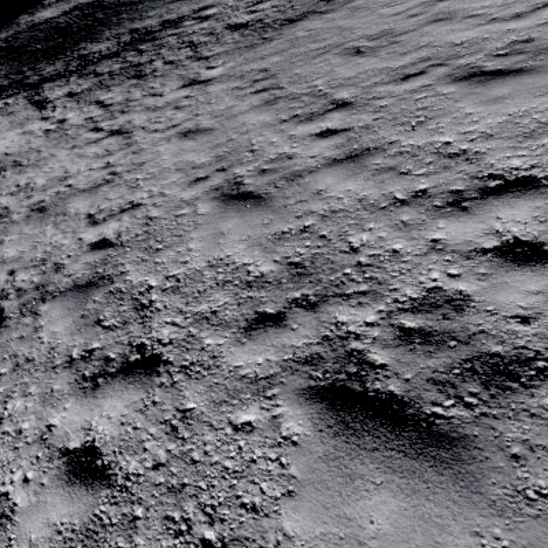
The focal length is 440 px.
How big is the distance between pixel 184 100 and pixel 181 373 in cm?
1056

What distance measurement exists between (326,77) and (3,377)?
8.27 metres

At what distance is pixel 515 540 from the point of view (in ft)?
7.76

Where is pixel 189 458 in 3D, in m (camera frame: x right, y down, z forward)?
(-0.66, 1.42, 3.34)

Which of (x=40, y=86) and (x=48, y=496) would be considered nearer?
(x=48, y=496)

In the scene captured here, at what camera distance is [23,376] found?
4.86 metres

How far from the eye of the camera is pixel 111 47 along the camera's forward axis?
2506 centimetres

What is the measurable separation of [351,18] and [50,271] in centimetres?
1124

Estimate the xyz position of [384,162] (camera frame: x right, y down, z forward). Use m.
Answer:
(1.40, -1.45, 5.81)

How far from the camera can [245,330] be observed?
4.23 meters

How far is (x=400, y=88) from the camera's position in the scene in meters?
7.56

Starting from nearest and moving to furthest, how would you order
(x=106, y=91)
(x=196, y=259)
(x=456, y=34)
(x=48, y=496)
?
(x=48, y=496) < (x=196, y=259) < (x=456, y=34) < (x=106, y=91)

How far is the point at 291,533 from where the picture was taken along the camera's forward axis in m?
2.71

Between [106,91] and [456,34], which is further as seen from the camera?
[106,91]

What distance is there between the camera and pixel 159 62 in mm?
18227

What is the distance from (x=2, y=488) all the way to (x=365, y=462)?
125 inches

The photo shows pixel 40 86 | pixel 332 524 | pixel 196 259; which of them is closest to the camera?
pixel 332 524

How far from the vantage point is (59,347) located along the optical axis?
5072 mm

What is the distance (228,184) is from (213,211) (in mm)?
784

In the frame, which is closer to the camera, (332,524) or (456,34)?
(332,524)

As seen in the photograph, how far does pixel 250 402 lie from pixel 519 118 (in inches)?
184

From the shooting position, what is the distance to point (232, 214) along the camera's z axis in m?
6.16

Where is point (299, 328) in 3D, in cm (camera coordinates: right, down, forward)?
(21, 49, 403)
